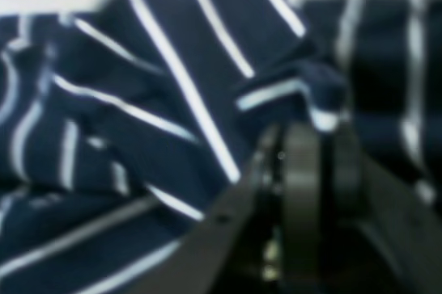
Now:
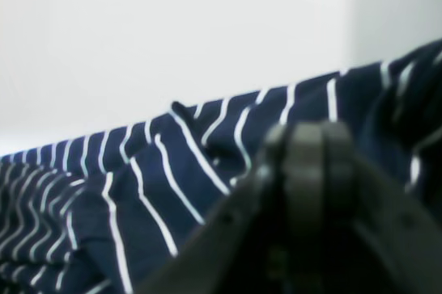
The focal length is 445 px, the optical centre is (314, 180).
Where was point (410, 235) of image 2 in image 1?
on the gripper
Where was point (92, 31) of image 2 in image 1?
out of view
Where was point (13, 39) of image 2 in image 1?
out of view
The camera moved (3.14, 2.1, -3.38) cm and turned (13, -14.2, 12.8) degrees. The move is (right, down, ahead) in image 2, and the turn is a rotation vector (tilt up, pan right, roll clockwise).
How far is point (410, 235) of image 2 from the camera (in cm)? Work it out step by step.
Match in image 1: it moves with the camera, so can't triangulate
Estimated depth ≈ 8.0 cm
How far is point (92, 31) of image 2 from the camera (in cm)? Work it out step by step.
Match in image 1: out of view, so can't triangulate
Estimated depth ≈ 39.6 cm
